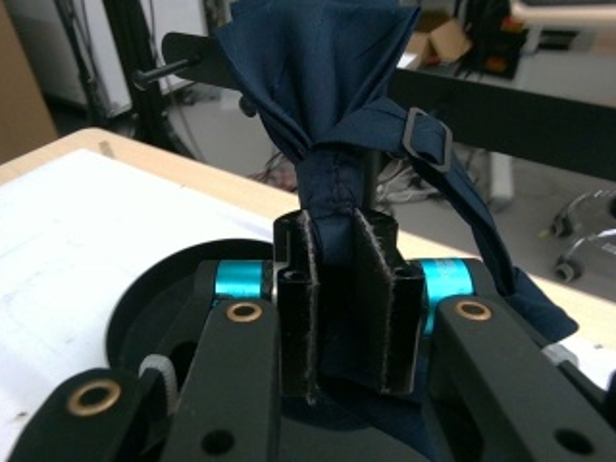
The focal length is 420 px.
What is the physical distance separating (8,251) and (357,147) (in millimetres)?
402

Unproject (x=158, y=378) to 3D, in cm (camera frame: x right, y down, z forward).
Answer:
(-2.2, 2.2, 6.2)

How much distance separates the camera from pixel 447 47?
2157mm

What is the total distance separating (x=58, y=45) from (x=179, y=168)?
1671mm

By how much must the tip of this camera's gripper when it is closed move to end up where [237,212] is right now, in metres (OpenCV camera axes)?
(-0.072, -0.026, 0.294)

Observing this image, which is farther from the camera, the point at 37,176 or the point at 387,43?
the point at 37,176

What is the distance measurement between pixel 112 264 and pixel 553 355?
35.7cm

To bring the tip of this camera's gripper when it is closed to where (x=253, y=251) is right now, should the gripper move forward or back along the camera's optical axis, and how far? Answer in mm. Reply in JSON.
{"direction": "forward", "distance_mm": 229}

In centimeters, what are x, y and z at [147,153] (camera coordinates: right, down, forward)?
(-21.1, -10.2, 53.6)

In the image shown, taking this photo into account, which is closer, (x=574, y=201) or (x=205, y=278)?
(x=205, y=278)

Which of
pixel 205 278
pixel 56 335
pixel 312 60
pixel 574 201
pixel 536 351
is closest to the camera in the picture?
pixel 536 351

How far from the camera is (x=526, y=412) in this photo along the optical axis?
0.05 m

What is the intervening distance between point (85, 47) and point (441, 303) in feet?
4.22

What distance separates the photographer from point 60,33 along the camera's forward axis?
166.3 cm

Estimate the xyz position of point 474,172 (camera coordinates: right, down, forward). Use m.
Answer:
(0.664, -0.235, 1.705)

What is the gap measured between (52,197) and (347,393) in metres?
0.46

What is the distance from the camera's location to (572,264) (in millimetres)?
1281

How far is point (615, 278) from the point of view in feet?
4.20

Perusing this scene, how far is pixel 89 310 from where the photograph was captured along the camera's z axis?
1.044 feet

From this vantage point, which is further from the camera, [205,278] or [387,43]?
[387,43]

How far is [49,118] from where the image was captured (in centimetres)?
172.0

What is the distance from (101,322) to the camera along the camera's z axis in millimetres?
309

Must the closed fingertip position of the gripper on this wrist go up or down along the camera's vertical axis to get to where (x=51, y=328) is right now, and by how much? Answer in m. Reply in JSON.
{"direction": "down", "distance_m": 0.065}

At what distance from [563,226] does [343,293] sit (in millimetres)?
1529

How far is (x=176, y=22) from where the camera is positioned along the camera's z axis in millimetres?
2132

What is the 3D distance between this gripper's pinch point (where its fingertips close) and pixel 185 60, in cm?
15.8

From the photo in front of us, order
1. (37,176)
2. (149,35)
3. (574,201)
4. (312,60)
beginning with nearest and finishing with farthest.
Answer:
(312,60) → (37,176) → (149,35) → (574,201)
